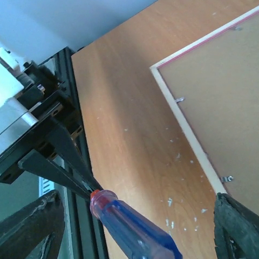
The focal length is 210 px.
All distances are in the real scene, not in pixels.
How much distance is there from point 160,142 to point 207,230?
6.54 inches

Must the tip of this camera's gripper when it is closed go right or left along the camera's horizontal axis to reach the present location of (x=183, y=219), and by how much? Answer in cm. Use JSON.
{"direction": "right", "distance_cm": 7.7}

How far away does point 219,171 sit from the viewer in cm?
32.0

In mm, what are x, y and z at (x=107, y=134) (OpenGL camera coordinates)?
(-48, -11, -470)

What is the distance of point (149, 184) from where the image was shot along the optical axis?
365 millimetres

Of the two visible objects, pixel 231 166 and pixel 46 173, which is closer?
pixel 46 173

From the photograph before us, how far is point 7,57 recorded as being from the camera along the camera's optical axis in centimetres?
15.4

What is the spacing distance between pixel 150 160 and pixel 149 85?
0.18 meters

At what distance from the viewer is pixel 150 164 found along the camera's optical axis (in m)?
0.39

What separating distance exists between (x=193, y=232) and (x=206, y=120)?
0.18 meters

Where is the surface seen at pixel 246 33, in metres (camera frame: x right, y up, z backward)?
(0.248, 0.203, -0.434)

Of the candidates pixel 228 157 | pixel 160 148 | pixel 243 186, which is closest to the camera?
pixel 243 186

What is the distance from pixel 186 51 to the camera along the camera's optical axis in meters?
0.48

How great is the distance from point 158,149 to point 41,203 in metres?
0.33

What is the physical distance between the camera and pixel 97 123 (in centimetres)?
50.3

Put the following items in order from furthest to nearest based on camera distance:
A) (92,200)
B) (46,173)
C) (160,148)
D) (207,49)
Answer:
(207,49)
(160,148)
(46,173)
(92,200)

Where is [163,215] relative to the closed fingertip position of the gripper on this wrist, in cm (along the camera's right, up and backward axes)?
(4.8, -10.3, -23.3)

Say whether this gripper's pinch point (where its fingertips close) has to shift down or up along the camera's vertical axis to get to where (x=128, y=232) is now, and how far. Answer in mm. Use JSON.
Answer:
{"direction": "down", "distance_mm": 27}

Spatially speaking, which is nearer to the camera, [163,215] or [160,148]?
[163,215]

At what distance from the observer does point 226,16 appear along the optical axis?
489 millimetres

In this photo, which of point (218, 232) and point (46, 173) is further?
point (46, 173)

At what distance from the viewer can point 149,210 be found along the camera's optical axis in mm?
343

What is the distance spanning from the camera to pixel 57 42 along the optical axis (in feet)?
2.53

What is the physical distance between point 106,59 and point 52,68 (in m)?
0.22

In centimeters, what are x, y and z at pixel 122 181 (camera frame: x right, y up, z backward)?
(-1.2, -9.6, -39.3)

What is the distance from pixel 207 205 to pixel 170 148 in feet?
0.38

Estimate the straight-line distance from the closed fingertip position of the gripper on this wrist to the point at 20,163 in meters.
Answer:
0.13
